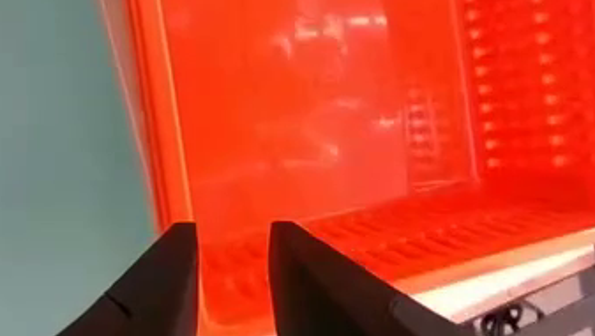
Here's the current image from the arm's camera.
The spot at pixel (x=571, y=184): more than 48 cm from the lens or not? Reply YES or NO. NO
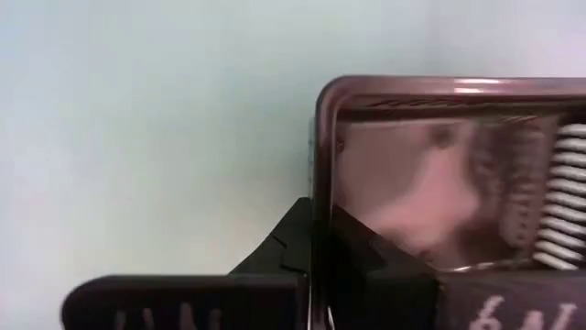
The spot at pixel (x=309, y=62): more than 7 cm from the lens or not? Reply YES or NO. YES
